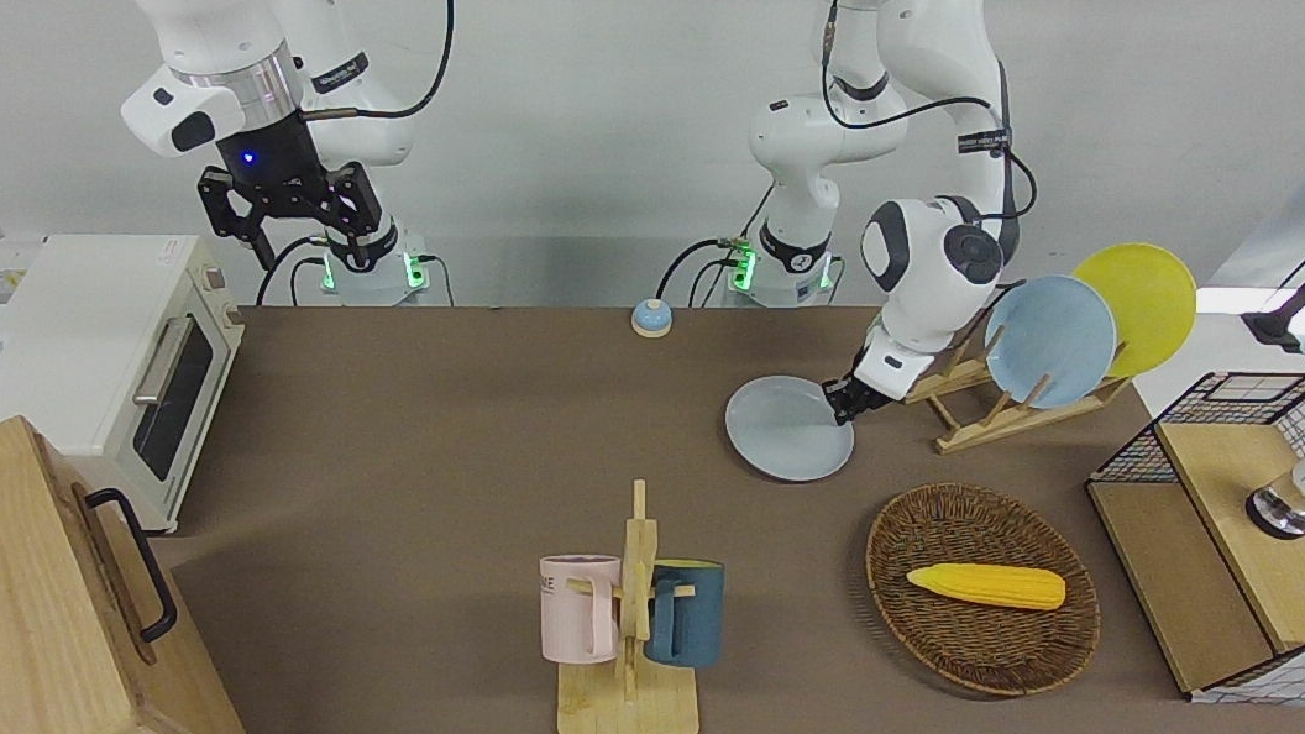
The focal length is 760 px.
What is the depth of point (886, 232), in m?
0.880
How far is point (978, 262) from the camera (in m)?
0.807
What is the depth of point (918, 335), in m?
0.887
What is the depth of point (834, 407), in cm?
105.3
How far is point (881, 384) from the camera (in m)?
0.910
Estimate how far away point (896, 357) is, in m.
0.914
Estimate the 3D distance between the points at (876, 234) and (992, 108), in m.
0.183
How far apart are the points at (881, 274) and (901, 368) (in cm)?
11.5
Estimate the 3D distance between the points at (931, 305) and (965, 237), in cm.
7.8
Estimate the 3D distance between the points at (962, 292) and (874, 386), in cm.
14.9
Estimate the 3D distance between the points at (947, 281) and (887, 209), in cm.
13.1
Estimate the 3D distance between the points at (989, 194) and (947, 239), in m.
0.142
